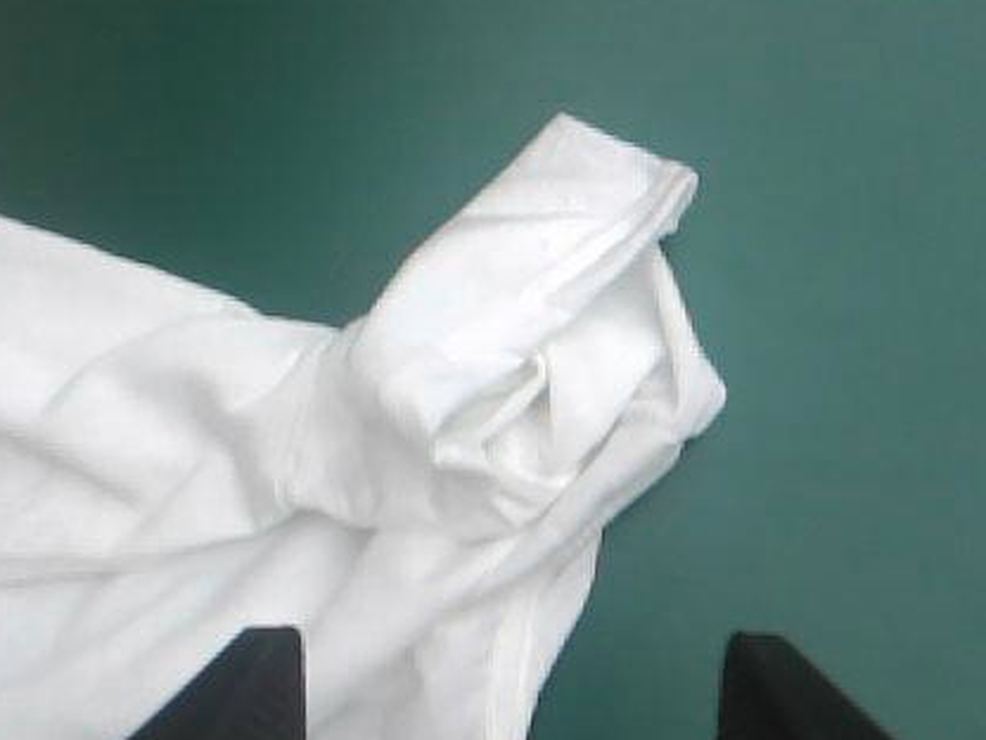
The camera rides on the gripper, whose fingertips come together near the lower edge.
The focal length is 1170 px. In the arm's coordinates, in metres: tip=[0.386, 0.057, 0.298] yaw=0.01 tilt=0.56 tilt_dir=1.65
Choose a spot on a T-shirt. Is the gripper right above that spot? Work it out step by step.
T-shirt: pixel (5, 508)
Spot straight below the gripper: (528, 668)
Error right in the picture ≈ -0.154 m
Error up in the picture ≈ 0.044 m
Picture right, in the arm's axes = (cos(yaw), sin(yaw)) = (cos(0.01), sin(0.01)) = (1.000, 0.010)
Picture up, in the arm's axes = (-sin(yaw), cos(yaw)) = (-0.010, 1.000)
Move = error right × picture right + error up × picture up = -0.154 × (1.000, 0.010) + 0.044 × (-0.010, 1.000) = (-0.154, 0.042) m
New position = tip + move = (0.386, 0.057) + (-0.154, 0.042) = (0.232, 0.099) m
Distance to move = √((-0.154)² + 0.042²) = 0.160 m
Lined up (within 0.02 m)? 0.160 ≥ 0.02, so no
